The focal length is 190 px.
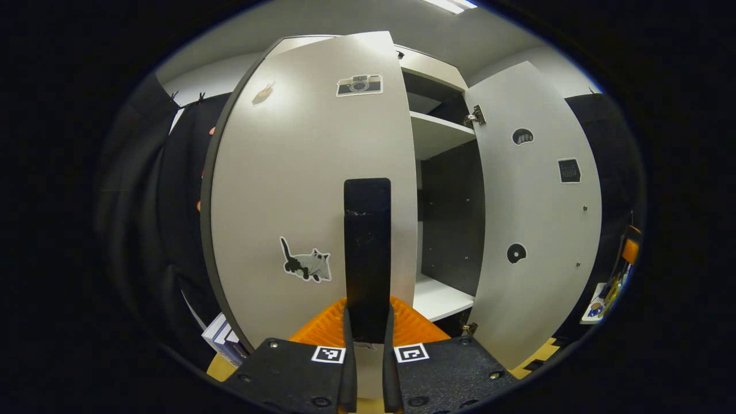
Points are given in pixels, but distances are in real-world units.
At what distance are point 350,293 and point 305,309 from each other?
0.226ft

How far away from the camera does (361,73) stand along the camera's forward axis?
149 mm

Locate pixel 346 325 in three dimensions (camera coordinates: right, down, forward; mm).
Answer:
(-13, 82, 94)

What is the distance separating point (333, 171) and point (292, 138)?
50mm

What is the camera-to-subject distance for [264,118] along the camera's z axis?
0.426ft

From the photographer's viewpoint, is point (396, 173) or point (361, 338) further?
point (396, 173)

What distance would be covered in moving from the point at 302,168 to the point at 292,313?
0.510 ft

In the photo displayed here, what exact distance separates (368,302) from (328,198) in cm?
9.8

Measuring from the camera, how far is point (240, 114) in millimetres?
126

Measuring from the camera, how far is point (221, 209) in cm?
13.4

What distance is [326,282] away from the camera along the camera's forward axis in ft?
0.493

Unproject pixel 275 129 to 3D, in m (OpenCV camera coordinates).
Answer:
(-0.080, -0.081, 0.133)

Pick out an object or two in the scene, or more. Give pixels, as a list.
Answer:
- shelves (437, 135)

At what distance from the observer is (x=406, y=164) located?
153 mm

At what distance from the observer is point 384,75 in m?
0.149

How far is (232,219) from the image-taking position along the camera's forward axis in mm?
136
